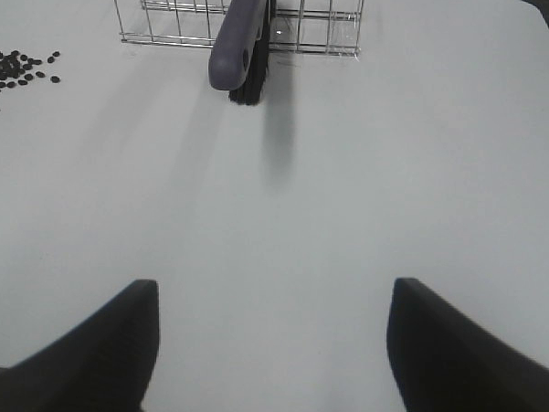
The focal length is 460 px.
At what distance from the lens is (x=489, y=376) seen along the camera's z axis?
0.079m

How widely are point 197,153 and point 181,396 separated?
9.08 inches

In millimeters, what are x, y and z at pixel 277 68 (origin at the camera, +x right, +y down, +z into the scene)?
(3, -164, 544)

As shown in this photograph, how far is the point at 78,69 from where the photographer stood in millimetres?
534

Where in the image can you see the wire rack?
(328, 16)

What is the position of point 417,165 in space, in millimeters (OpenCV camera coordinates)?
(142, -40, 455)

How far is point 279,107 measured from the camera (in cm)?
50.3

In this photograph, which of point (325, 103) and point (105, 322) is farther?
point (325, 103)

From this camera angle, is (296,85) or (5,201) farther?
(296,85)

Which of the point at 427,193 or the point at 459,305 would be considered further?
the point at 427,193

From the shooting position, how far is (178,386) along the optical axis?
327 millimetres

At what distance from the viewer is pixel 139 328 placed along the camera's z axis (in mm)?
102

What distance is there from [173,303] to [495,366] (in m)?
0.311

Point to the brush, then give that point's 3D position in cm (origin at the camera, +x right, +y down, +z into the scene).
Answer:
(240, 36), at (-2.6, -12.9, 34.6)

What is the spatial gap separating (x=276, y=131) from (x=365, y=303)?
0.207m

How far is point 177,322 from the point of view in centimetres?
35.4

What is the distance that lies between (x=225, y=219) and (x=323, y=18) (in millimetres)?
348

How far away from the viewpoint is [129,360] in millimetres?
97

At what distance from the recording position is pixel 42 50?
554 mm
